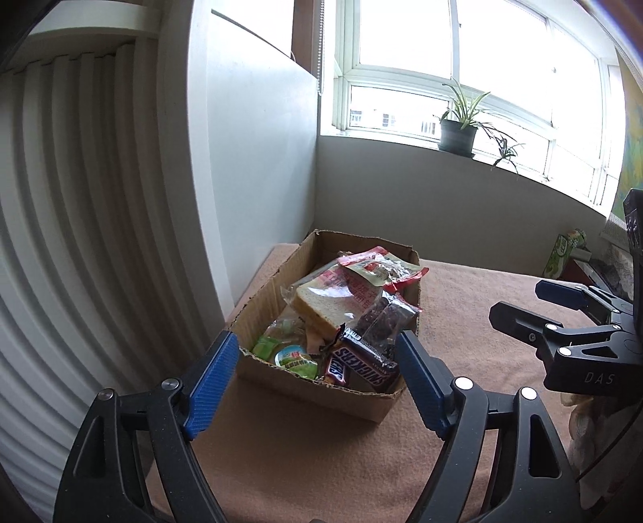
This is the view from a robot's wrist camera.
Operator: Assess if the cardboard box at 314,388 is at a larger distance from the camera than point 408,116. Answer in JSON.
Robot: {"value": false}
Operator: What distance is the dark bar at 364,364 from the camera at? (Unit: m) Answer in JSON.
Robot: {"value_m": 0.207}
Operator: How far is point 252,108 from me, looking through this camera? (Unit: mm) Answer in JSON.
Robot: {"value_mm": 294}
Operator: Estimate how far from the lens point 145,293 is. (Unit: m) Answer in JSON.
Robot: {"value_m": 0.297}
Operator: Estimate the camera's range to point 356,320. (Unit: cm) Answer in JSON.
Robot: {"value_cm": 24.0}
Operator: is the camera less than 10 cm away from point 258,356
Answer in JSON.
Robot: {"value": false}
